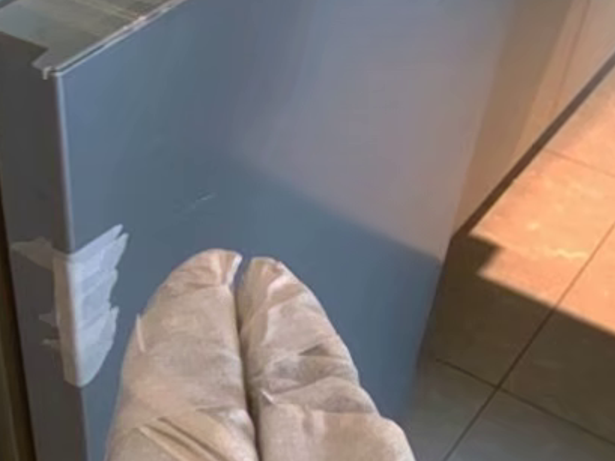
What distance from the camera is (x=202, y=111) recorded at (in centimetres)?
52.4

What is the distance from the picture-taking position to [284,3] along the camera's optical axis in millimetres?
563

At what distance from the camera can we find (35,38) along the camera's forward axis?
42.3 centimetres

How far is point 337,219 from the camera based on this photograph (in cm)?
77.8

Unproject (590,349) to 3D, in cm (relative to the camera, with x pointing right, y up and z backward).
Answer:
(40.2, -17.6, -149.8)

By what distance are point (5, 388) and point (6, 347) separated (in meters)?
0.03

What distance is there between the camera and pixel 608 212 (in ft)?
5.81

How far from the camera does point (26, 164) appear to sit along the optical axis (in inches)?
17.75

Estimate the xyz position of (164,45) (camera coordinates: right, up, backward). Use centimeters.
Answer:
(-6.9, 8.7, -47.1)

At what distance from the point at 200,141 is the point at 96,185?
8.9cm

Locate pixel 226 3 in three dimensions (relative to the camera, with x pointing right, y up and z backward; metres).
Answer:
(-0.043, 0.112, -0.506)

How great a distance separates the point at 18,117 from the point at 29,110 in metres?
0.01

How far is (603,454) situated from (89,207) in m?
1.05

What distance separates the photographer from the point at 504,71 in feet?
4.40

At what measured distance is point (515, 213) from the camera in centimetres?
174.5

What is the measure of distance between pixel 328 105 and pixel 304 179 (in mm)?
51

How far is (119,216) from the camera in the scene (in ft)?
1.61

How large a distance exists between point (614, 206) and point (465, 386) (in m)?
0.55
